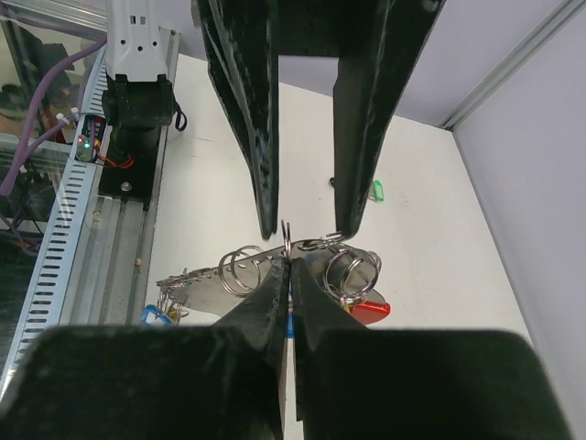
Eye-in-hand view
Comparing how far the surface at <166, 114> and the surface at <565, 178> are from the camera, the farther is the surface at <565, 178>.
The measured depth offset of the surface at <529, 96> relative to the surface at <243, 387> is 29.1 inches.
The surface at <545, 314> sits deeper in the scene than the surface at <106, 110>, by 9.6 inches.
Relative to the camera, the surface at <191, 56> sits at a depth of 29.6 inches.
